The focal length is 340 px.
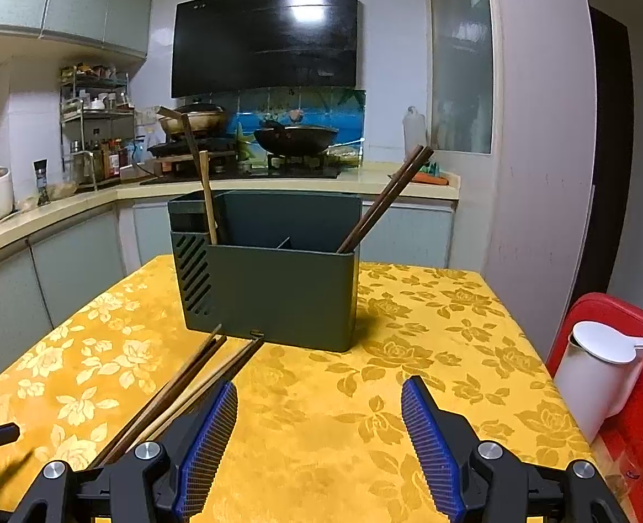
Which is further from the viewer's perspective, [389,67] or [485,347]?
[389,67]

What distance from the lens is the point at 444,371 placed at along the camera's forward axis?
0.33 m

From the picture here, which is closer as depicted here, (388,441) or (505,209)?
(388,441)

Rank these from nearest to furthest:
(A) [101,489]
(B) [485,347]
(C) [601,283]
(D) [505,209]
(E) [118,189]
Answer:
(A) [101,489]
(B) [485,347]
(D) [505,209]
(E) [118,189]
(C) [601,283]

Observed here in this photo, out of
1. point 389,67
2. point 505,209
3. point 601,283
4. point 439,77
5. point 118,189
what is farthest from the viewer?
point 601,283

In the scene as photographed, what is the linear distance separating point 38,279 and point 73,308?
7.45 inches

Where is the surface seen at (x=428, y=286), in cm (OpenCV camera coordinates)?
(17.7, 4.0, 54.6)

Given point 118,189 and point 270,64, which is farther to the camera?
point 270,64

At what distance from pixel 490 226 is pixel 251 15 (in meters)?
1.33

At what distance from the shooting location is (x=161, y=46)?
4.528ft

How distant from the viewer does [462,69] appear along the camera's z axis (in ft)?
3.05

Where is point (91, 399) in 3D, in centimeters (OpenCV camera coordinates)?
(-23.2, 13.1, 26.3)

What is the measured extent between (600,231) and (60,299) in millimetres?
2447

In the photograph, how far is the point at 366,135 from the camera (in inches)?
58.96

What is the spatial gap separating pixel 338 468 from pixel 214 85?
5.093ft

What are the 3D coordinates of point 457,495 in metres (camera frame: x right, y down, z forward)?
(0.032, 0.053, 0.060)

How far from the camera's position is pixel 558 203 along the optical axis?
716 mm

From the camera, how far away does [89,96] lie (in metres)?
1.09

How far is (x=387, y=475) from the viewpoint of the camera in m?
0.21

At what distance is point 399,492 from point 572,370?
1.380 feet

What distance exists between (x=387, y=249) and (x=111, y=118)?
56.55 inches

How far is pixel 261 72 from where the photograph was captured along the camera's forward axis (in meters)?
1.31

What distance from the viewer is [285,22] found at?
1220mm
